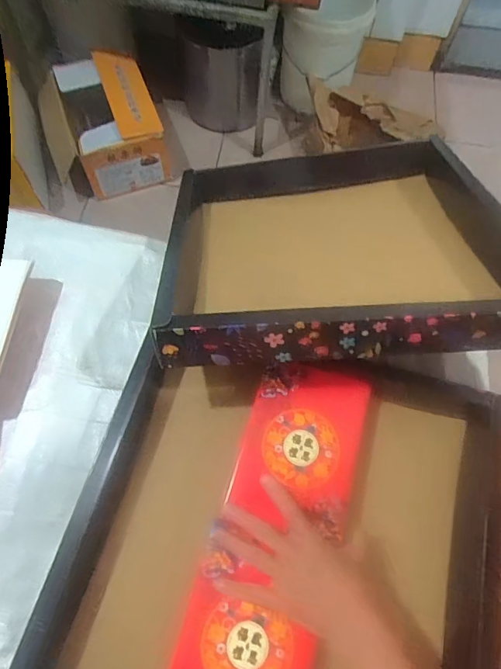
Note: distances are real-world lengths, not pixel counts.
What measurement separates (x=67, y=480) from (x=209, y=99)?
1.42 metres

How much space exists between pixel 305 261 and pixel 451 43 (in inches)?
60.51

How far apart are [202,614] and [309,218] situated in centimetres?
58.4

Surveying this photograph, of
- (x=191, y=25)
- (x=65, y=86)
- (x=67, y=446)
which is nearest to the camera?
(x=67, y=446)

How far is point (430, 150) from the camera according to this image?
694 mm

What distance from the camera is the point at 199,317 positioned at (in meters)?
0.43

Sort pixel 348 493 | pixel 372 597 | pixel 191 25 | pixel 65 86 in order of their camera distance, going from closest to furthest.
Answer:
pixel 372 597 → pixel 348 493 → pixel 191 25 → pixel 65 86

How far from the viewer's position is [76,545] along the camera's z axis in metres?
0.48

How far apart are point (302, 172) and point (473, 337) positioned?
0.44 meters

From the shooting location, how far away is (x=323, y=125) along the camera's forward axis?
1416 mm

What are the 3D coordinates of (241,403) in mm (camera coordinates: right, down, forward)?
(-11, 87, 558)

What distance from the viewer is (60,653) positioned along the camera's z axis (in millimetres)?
422

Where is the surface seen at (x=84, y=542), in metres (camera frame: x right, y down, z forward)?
(-0.184, 0.231, 0.489)

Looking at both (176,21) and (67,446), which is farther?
(176,21)

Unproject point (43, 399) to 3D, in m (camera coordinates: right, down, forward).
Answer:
(-0.254, 0.080, 0.542)

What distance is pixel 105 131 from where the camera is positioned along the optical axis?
1.36 meters

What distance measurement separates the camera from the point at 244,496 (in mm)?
448

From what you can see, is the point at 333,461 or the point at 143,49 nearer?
the point at 333,461

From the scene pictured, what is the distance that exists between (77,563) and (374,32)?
1823mm

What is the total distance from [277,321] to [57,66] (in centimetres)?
144.4

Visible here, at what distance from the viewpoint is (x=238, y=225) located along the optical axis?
0.76 metres

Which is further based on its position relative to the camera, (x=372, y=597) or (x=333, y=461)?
(x=333, y=461)

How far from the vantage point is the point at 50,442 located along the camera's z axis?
0.52 meters
